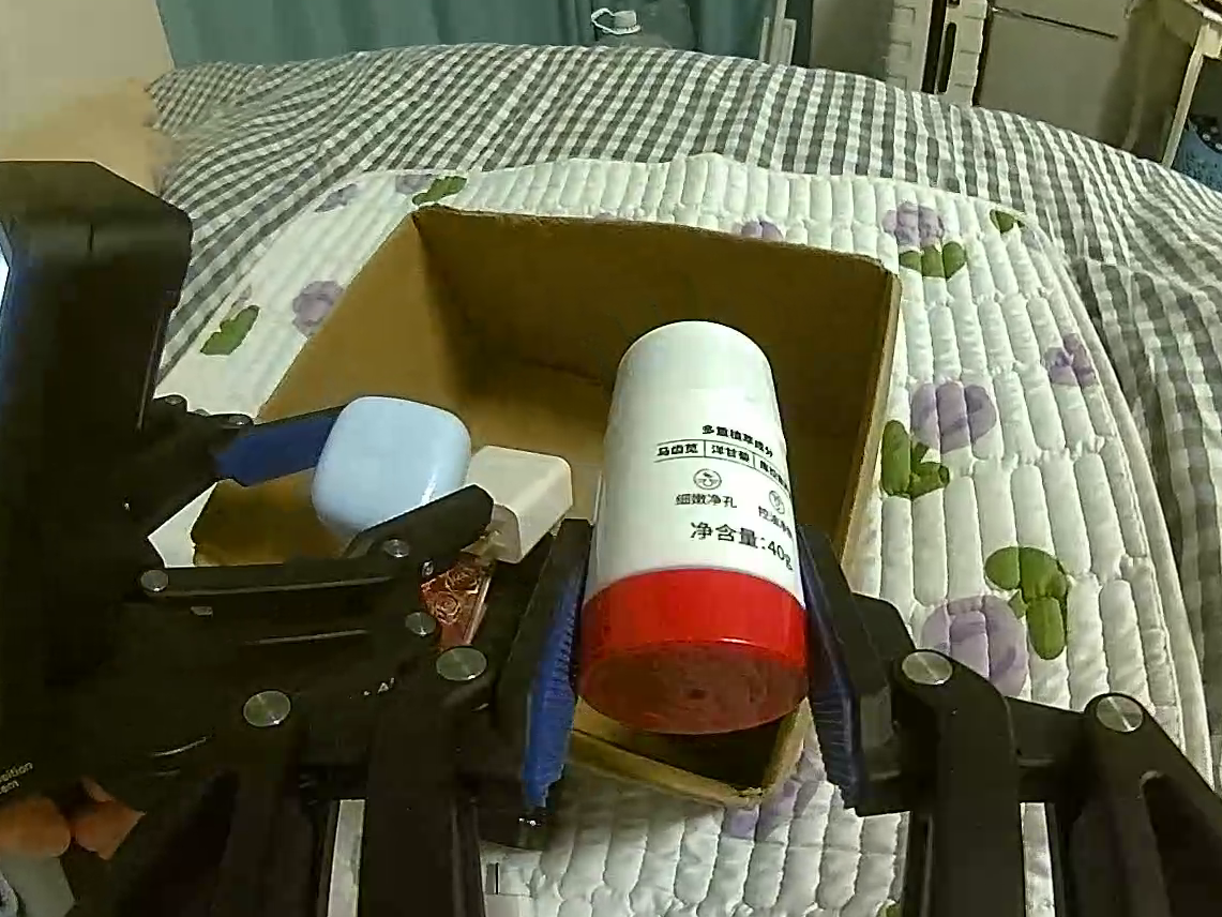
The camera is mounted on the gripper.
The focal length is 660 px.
(1) 6.7cm of clearance, enough for the red-capped white tube?
A. Yes
B. No
Solution: A
(2) How far is the red-capped white tube from where the picture was taken?
A. 18cm
B. 13cm
C. 9cm
Solution: C
